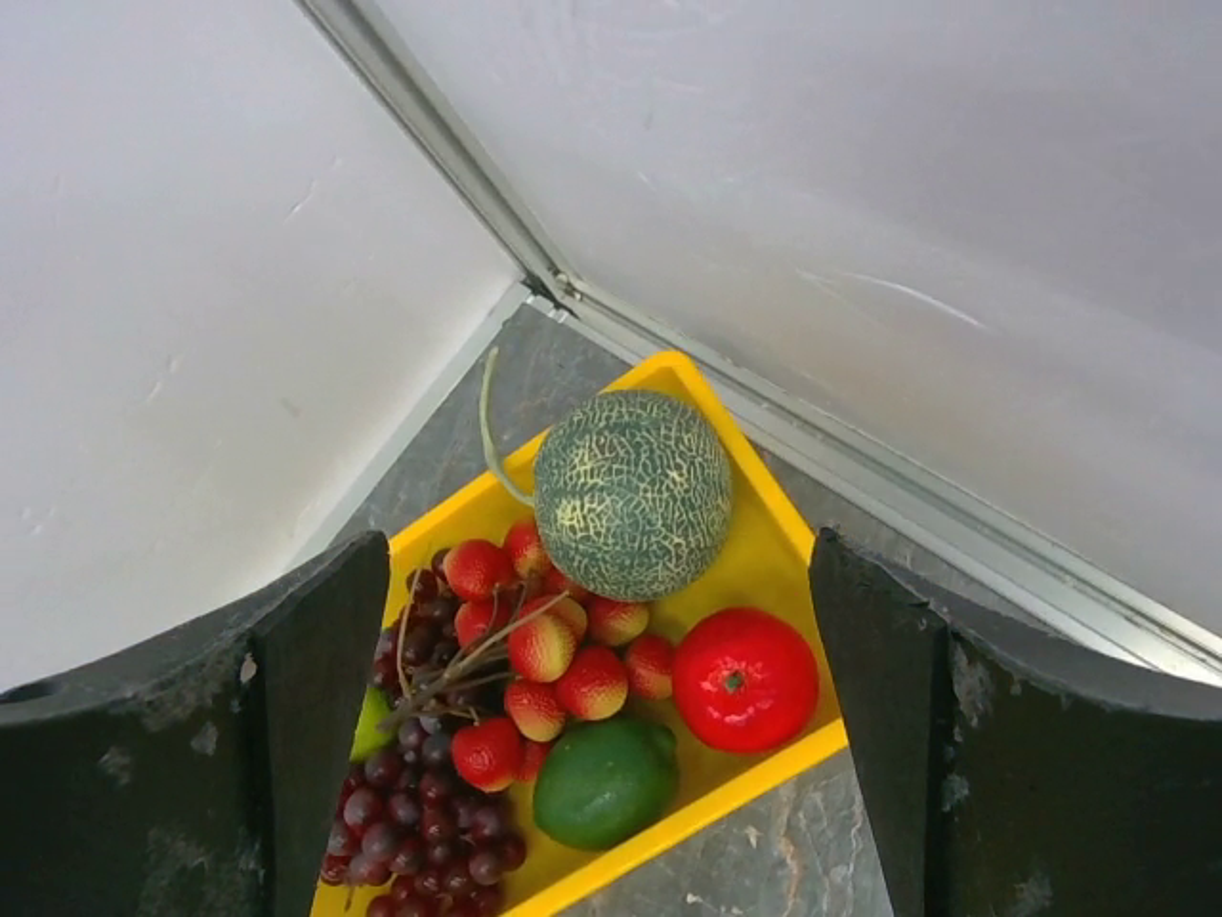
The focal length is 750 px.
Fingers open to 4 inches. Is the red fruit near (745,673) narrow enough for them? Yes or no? yes
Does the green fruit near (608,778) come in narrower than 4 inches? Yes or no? yes
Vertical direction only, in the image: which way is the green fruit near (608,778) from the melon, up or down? down
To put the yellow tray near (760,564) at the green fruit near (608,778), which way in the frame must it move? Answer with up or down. down
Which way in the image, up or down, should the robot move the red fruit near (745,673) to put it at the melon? up
